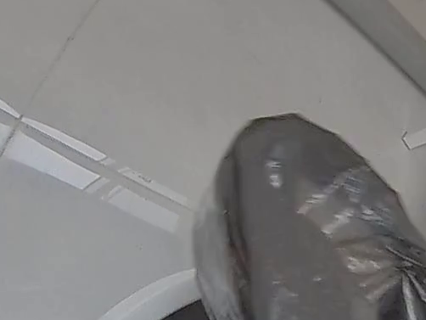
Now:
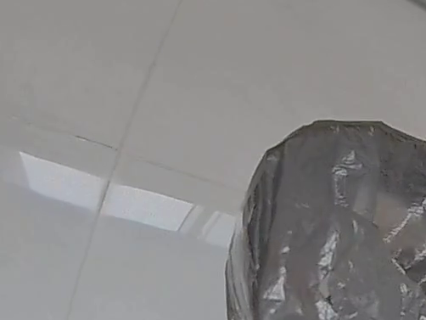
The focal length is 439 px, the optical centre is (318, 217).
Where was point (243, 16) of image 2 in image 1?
[174, 5]
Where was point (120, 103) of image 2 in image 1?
[30, 72]
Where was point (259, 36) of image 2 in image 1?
[184, 27]
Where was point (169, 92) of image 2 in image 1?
[81, 68]
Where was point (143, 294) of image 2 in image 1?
[18, 267]
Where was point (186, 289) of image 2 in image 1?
[60, 268]
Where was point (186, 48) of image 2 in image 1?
[108, 27]
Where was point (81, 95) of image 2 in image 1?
out of view
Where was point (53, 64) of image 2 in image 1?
out of view
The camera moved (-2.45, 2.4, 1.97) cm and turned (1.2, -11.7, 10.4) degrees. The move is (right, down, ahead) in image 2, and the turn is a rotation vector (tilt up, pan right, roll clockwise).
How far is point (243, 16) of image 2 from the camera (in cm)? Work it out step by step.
Match in image 1: (174, 5)
Lens distortion: too large to triangulate
Depth ≈ 51.0 cm
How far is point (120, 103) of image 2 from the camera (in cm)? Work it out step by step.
Match in image 1: (30, 72)
Lens distortion: too large to triangulate
Depth ≈ 39.6 cm
